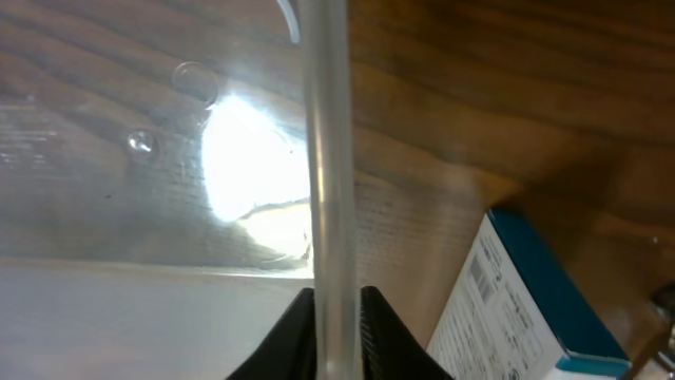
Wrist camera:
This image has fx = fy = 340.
Question: What's the fingertip-to-target distance if the target is the blue-and-white box at 518,306 (cm)? Return JSON.
Answer: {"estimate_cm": 7.6}

